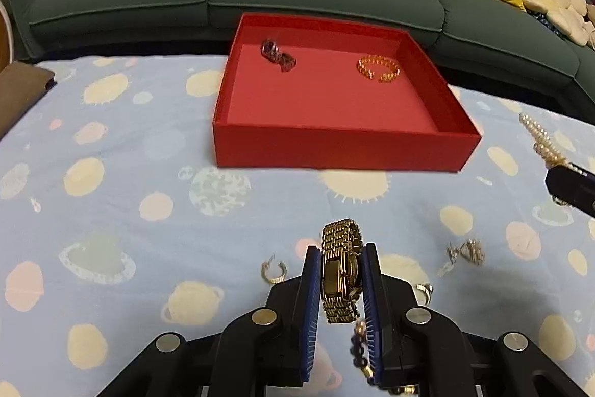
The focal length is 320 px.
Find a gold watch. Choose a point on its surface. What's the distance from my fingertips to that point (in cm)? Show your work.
Where the fingertips would meet: pixel (343, 260), depth ≈ 13.1 cm
Gold watch: pixel (339, 269), depth ≈ 11.5 cm
Forward = object depth − fingertip depth = 11.5 − 13.1 = -1.6 cm
Right of the fingertips ≈ -0.1 cm
Down from the fingertips ≈ 0.0 cm
Distance = √(forward² + right² + down²) = √((-1.6)² + (-0.1)² + 0.0²) = 1.6 cm
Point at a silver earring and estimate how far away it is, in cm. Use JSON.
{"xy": [465, 251], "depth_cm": 25.2}
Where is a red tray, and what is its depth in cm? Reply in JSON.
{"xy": [342, 146], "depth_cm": 25.7}
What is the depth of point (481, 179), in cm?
31.7
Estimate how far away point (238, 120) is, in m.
0.294
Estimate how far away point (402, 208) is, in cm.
26.8
